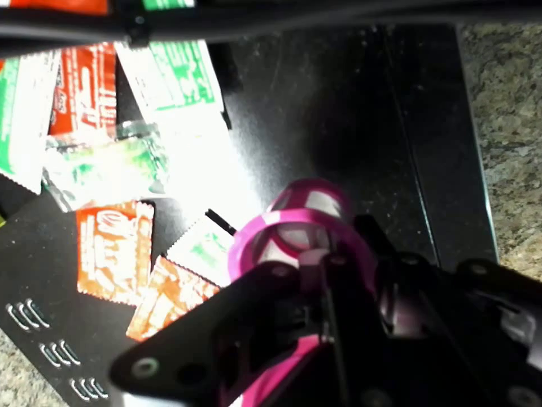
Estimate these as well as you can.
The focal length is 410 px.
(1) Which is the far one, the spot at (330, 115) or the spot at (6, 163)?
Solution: Comparing the spot at (6, 163) and the spot at (330, 115), the more distant object is the spot at (6, 163).
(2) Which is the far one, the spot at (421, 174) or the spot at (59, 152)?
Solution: Comparing the spot at (59, 152) and the spot at (421, 174), the more distant object is the spot at (59, 152).
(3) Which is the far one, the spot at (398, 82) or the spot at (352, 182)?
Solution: Comparing the spot at (352, 182) and the spot at (398, 82), the more distant object is the spot at (352, 182).
